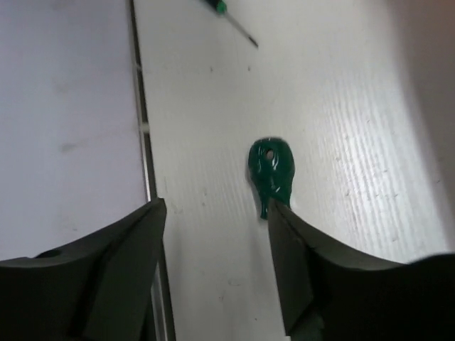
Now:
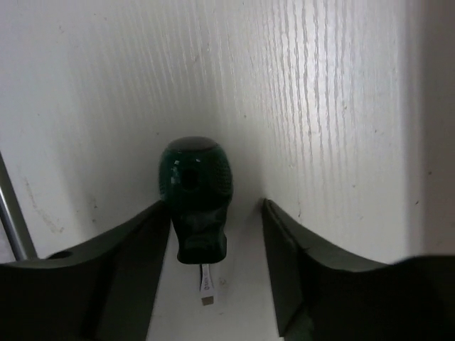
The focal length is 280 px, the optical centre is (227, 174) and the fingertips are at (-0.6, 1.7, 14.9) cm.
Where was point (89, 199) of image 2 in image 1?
[202, 189]
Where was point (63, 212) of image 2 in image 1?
[184, 200]
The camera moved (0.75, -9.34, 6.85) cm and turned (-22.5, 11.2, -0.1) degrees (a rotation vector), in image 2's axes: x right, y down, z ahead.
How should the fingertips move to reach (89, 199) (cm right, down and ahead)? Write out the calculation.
Match in image 1: (202, 189)
Lens distortion: small
Corrected for the turn = (202, 189) rotated by (22.5, -11.2, 0.1) degrees = (141, 73)
Shift in y = 73 − 199 = -126 px
Pixels from centre = 73 − 174 = -101 px
Depth = (focal length × move down − pixels from centre × move ahead) ÷ shift = (280 × (-9.34) − (-101) × 6.85) ÷ (-126) = (-2615.2 − (-691.85)) ÷ (-126) = -1923.35 ÷ (-126) = 15.3 cm
Right of the camera = (x − centre x) × depth ÷ focal length = (89 − 227) × 15.3 ÷ 280 = -7.5 cm
Down from the camera = (y − centre y) × depth ÷ focal length = (199 − 174) × 15.3 ÷ 280 = 1.4 cm
From the fingertips = (right, down, depth) − fingertips = (-7.5, 1.4, 15.3) − (-0.6, 1.7, 14.9) = (-6.9, -0.3, 0.4) cm
Would closing now pinch that exact spot? no
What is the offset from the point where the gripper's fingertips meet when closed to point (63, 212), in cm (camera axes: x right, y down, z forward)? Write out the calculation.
Match in image 1: (184, 200)
Lens distortion: small
Corrected for the turn = (184, 200) rotated by (22.5, -11.2, 0.1) degrees = (122, 85)
Shift in y = 85 − 212 = -127 px
Pixels from centre = 85 − 174 = -89 px
Depth = (focal length × move down − pixels from centre × move ahead) ÷ shift = (280 × (-9.34) − (-89) × 6.85) ÷ (-127) = (-2615.2 − (-609.65)) ÷ (-127) = -2005.55 ÷ (-127) = 15.8 cm
Right of the camera ≈ -9.4 cm
Down from the camera ≈ 2.2 cm
From the fingertips = (right, down, depth) − fingertips = (-9.4, 2.2, 15.8) − (-0.6, 1.7, 14.9) = (-8.8, 0.5, 0.9) cm
Would closing now pinch that exact spot? no
